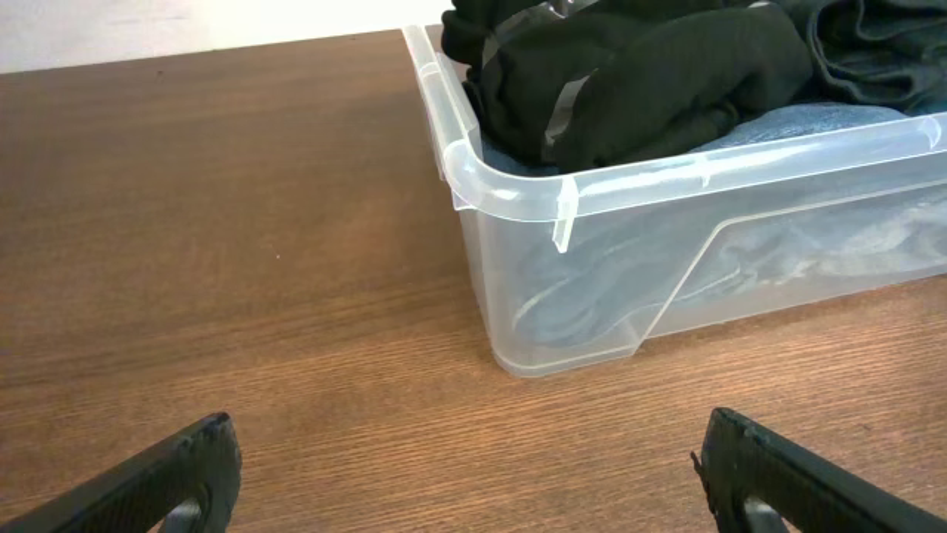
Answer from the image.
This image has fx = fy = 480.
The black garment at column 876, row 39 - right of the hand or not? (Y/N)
Y

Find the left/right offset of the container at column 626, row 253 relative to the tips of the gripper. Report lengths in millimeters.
Right: 56mm

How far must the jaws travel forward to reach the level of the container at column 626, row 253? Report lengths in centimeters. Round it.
9cm

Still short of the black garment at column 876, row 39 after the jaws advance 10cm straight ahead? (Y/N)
Y

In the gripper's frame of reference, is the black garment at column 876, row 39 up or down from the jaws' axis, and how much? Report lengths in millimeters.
Up: 70mm

